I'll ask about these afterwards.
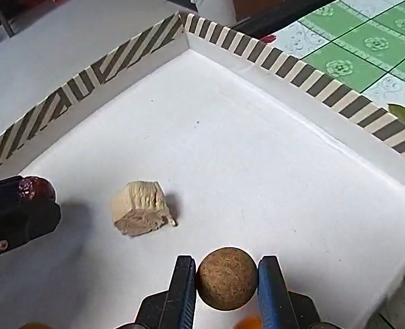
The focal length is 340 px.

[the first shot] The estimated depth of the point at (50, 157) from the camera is 23 cm.
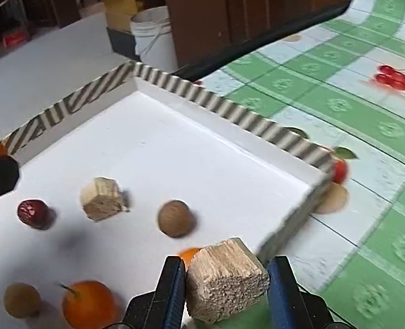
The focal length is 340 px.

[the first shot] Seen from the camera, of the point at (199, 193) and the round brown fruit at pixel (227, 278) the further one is the point at (199, 193).
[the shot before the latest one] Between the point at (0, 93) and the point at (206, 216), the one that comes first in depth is the point at (206, 216).
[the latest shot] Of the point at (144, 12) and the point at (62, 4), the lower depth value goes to the point at (144, 12).
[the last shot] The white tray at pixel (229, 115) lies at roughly 26 cm from the camera.
